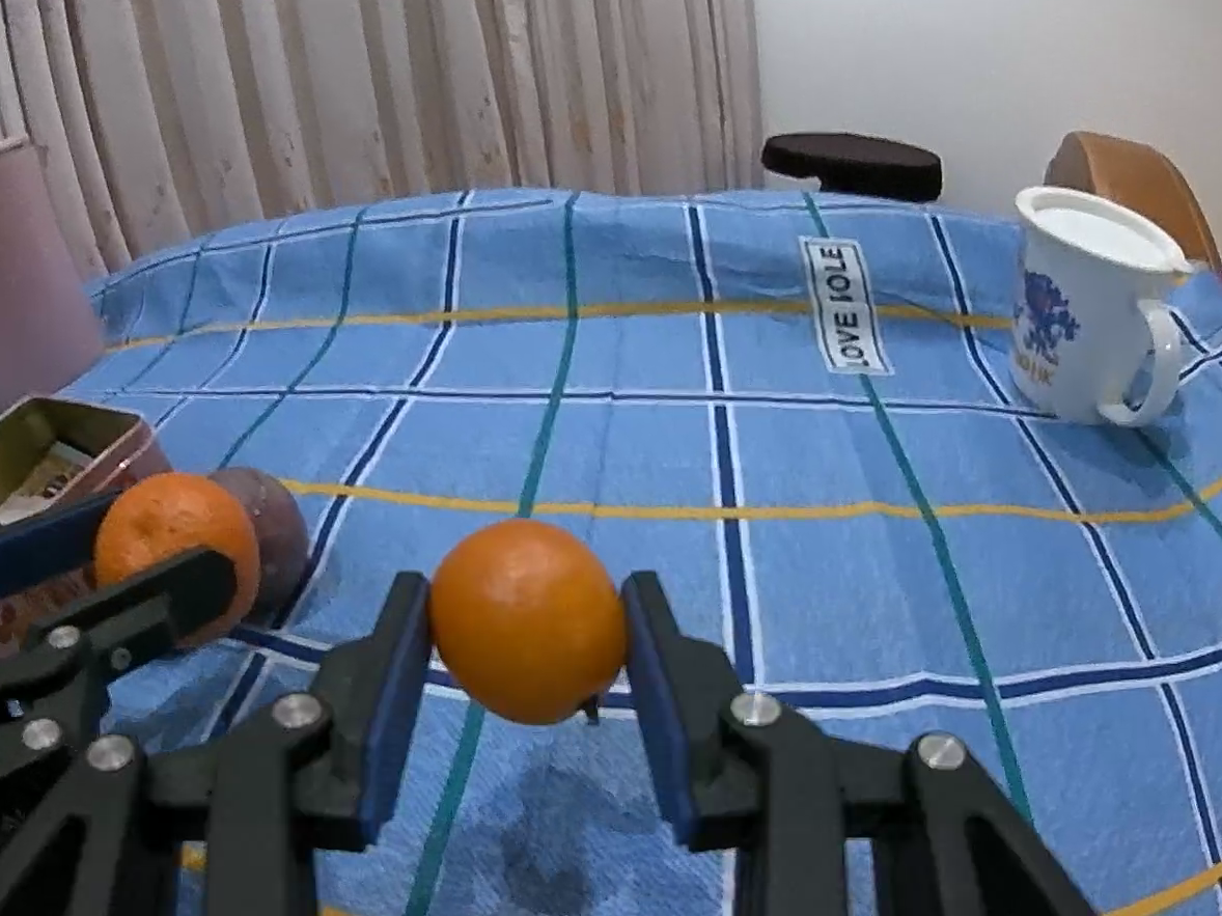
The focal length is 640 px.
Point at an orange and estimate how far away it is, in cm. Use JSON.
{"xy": [525, 608], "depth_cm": 10.4}
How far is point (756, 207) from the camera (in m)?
0.347
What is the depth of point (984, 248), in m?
0.297
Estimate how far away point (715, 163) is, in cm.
208.7
